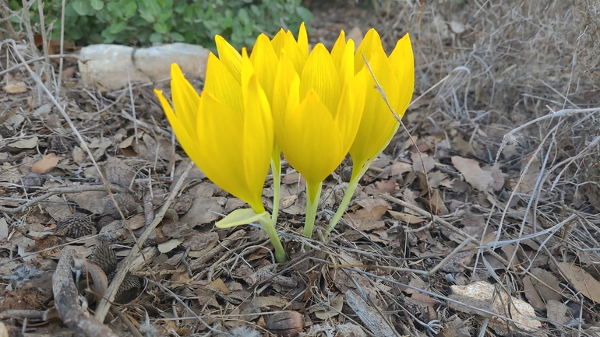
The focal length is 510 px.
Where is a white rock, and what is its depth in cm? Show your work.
Pixel: (139, 63)
Edges: (80, 68), (206, 58)
Apparent size = √((206 - 80)² + (68 - 58)²) = 126 px
Physical size ≈ 11.8 cm
Depth = focal length × physical size / apparent size = 510 × 11.8 / 126 = 47.8 cm
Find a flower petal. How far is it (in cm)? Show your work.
Pixel: (255, 132)
Edges: (245, 50), (259, 210)
Apparent size = √((259 - 245)² + (210 - 50)²) = 161 px
Physical size ≈ 6.5 cm
Depth = focal length × physical size / apparent size = 510 × 6.5 / 161 = 20.6 cm
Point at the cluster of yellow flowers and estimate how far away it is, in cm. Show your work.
Pixel: (291, 115)
Edges: (183, 148), (412, 78)
Apparent size = √((412 - 183)² + (148 - 78)²) = 239 px
Physical size ≈ 10.2 cm
Depth = focal length × physical size / apparent size = 510 × 10.2 / 239 = 21.8 cm
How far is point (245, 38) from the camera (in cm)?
52.3
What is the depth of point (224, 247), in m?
0.290
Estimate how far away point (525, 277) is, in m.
0.303
